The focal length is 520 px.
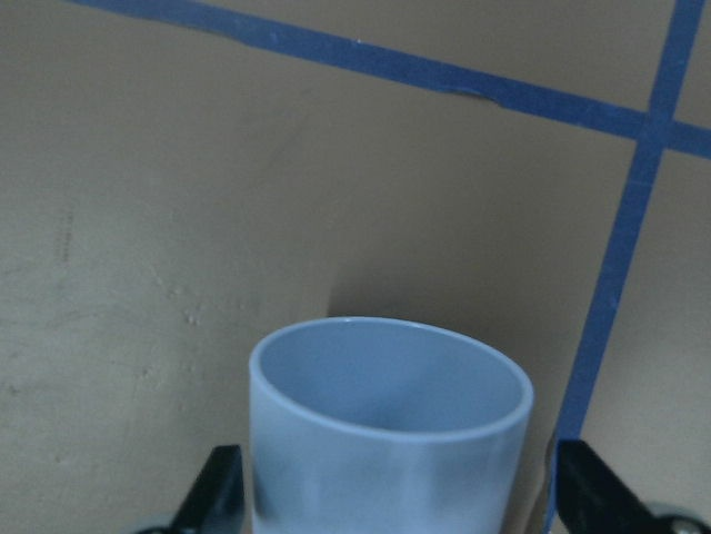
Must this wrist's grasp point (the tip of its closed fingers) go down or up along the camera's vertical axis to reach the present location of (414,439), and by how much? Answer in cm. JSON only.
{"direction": "up", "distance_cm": 1.8}

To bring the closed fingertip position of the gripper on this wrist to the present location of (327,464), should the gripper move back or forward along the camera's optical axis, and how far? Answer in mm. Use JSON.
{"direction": "back", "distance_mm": 38}

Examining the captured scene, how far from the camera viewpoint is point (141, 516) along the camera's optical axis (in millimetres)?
197

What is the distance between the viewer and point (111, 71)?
0.580 ft

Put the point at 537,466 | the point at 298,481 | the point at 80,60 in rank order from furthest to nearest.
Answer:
the point at 537,466, the point at 80,60, the point at 298,481

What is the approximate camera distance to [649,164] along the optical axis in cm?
18.3

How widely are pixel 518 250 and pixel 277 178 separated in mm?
90

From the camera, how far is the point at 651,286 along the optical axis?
0.618 ft

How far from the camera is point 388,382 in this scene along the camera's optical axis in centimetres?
18.2

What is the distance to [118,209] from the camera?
0.599ft

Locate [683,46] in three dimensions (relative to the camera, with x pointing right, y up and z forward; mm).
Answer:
(114, 77, 178)

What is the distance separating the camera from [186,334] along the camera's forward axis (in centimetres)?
18.8

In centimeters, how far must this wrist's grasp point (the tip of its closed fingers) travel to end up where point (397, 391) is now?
2.6

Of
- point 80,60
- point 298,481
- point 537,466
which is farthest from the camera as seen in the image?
point 537,466

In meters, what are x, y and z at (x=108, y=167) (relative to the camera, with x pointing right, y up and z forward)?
(-0.087, 0.036, 0.181)

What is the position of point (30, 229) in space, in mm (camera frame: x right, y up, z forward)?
(-116, 14, 183)

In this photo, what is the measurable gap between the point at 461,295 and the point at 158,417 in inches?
4.76

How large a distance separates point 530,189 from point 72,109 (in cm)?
16.2

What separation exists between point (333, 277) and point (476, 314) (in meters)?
0.05

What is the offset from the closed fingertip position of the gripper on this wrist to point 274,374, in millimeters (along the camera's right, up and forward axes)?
(-39, 24, 6)

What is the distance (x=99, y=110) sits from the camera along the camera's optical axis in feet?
0.58

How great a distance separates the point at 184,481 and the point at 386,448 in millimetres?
112

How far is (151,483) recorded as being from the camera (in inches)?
7.68

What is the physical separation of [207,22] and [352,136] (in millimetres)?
62

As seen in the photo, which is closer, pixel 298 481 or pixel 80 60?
pixel 298 481

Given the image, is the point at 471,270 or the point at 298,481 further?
the point at 471,270
